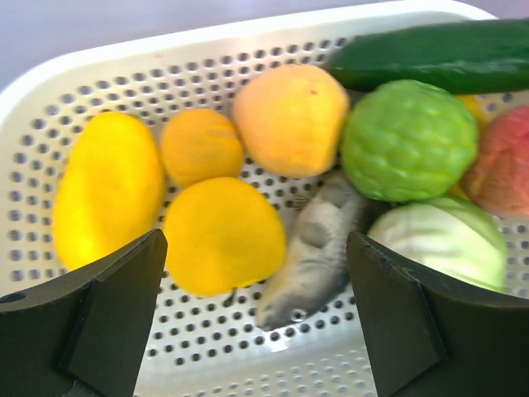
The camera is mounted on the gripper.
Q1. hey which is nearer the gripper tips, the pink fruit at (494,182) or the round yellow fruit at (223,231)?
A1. the round yellow fruit

